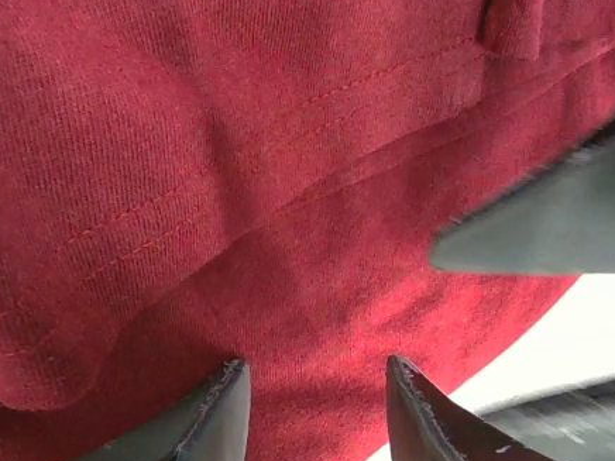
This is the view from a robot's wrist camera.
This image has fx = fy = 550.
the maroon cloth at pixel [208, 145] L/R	left
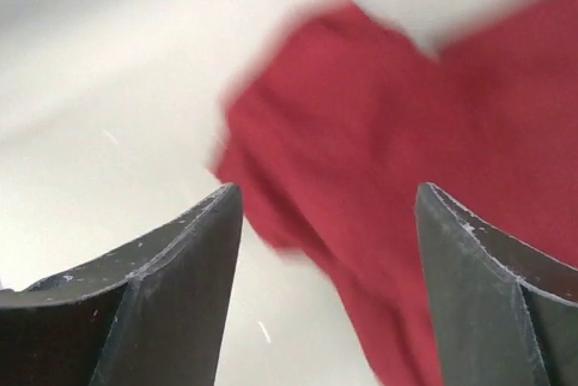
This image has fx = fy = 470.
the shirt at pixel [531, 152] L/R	right
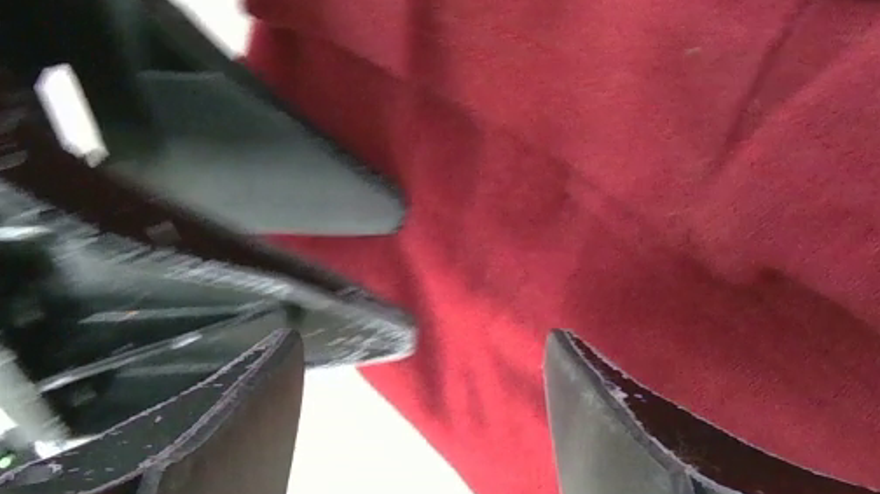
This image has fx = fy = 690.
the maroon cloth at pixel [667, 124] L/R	right
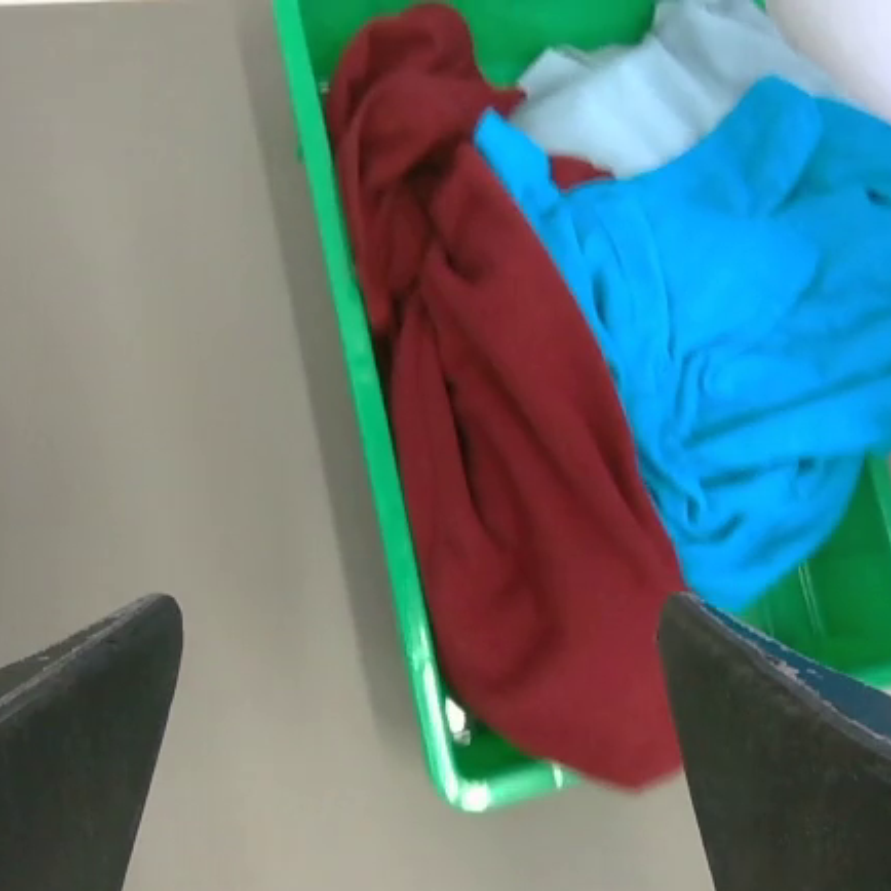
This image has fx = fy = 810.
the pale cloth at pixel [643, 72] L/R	right
